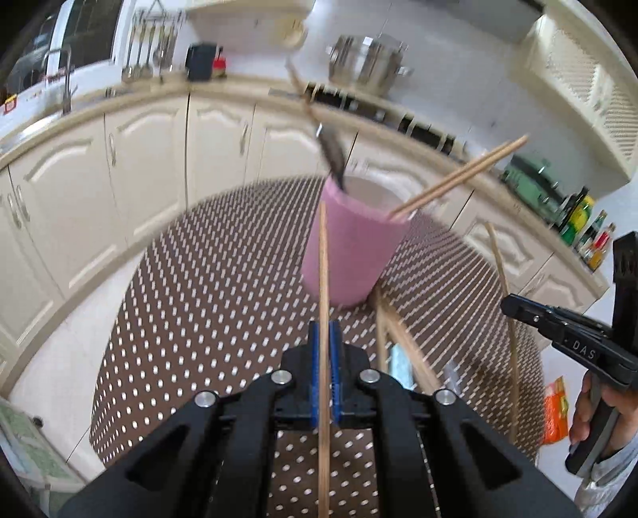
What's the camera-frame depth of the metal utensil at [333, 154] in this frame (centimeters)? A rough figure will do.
About 19 centimeters.
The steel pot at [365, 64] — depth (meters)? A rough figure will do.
About 0.69 meters.
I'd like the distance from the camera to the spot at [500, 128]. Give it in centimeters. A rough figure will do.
About 84 centimeters.
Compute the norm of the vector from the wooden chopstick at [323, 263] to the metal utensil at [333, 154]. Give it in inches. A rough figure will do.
About 4 inches.
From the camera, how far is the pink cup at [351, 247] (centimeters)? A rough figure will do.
About 20 centimeters.
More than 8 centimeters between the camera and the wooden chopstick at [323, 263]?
Yes.
